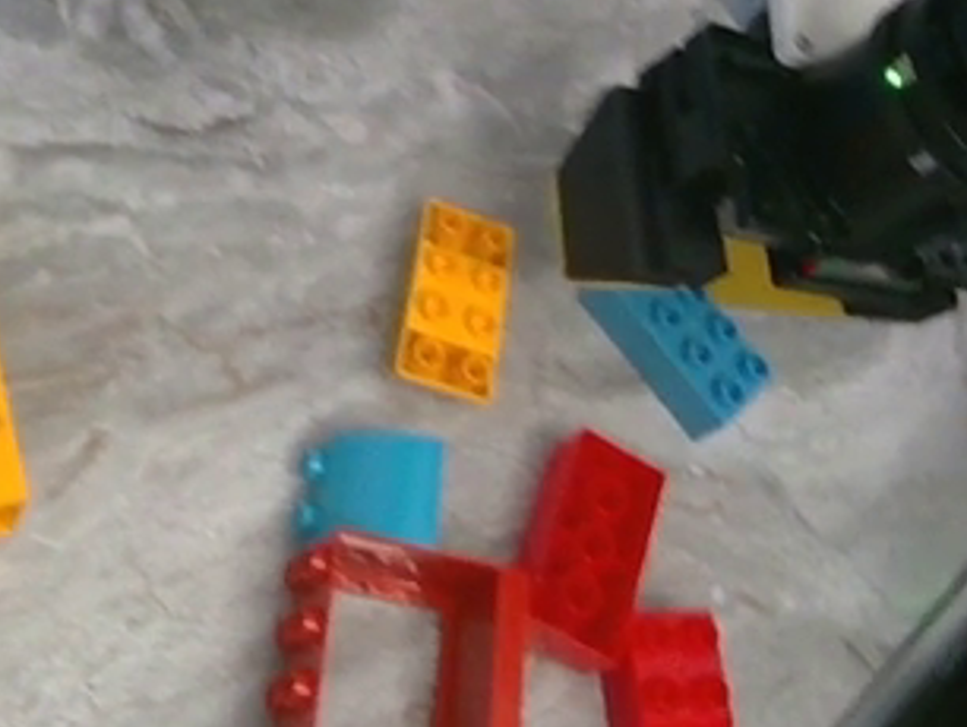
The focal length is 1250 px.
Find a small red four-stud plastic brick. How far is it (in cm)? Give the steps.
Position in the image: (668, 687)
Edge pixels: (608, 703), (728, 691)
Span in the image = √((728 − 608)² + (703 − 691)²) = 121 px
Physical span ≈ 3.5 cm
Depth = focal length × physical span ÷ span in the image = 1250 × 3.5 ÷ 121 = 36.2 cm
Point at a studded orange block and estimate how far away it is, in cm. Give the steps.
Position in the image: (450, 333)
Edge pixels: (408, 292), (504, 310)
Span in the image = √((504 − 408)² + (310 − 292)²) = 98 px
Physical span ≈ 3.2 cm
Depth = focal length × physical span ÷ span in the image = 1250 × 3.2 ÷ 98 = 40.8 cm
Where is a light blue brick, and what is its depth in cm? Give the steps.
Position in the image: (677, 333)
Edge pixels: (635, 371), (714, 308)
Span in the image = √((714 − 635)² + (371 − 308)²) = 101 px
Physical span ≈ 3.4 cm
Depth = focal length × physical span ÷ span in the image = 1250 × 3.4 ÷ 101 = 42.1 cm
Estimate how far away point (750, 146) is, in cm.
32.6
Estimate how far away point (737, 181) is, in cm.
32.1
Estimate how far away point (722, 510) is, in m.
0.41
